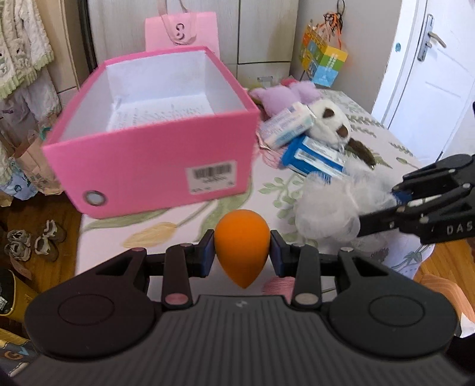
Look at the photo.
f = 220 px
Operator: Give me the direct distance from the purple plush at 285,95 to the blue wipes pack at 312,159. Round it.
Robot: 13 centimetres
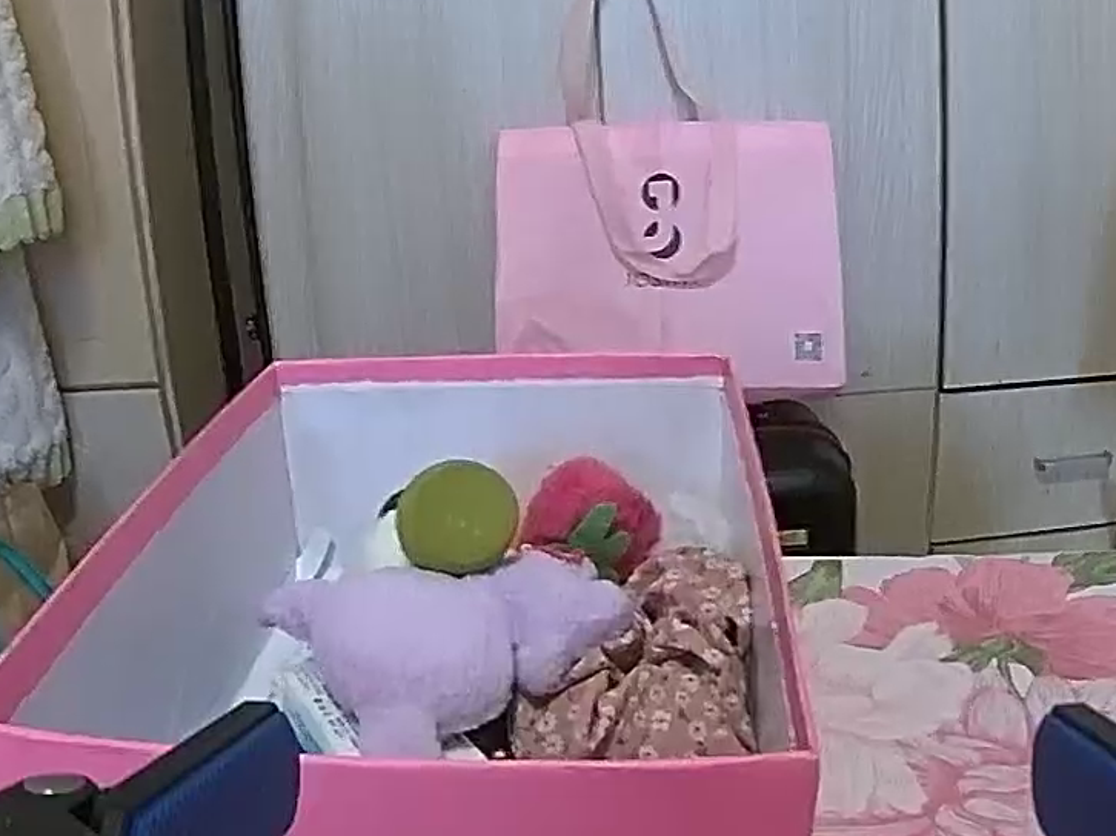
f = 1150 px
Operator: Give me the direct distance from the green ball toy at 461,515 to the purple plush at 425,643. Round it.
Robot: 5 centimetres
